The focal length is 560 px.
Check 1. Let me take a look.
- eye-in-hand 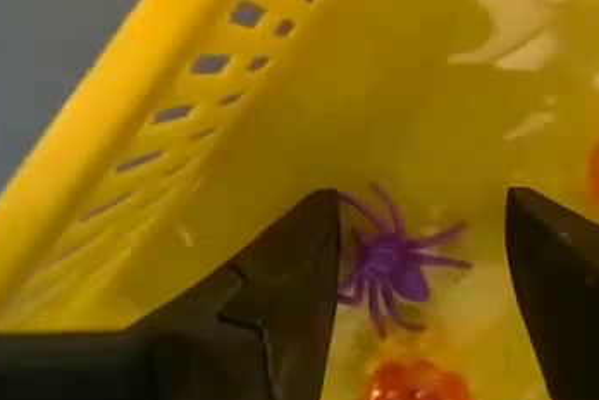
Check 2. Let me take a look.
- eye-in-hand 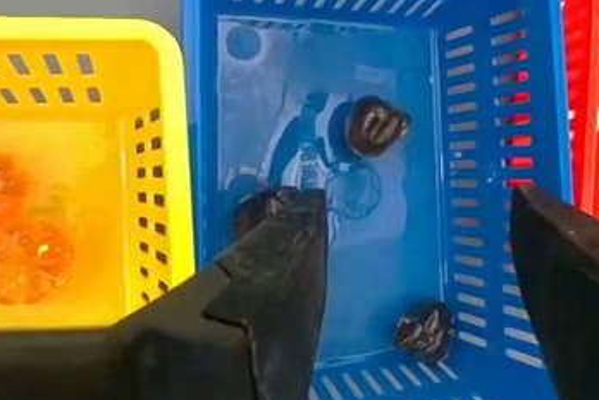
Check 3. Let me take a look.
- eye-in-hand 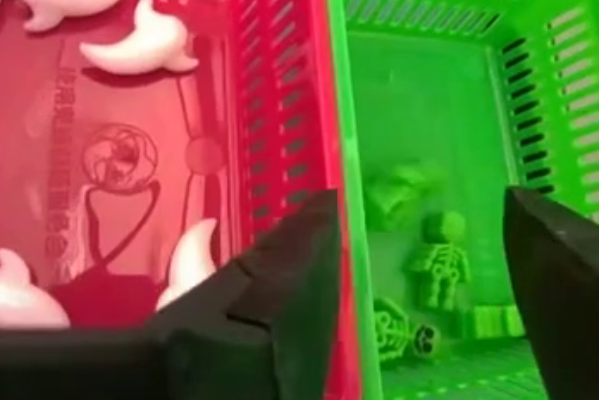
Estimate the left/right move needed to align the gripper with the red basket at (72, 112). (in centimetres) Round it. left 10 cm
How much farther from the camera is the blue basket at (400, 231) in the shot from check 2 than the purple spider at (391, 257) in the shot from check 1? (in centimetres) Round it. 10 cm
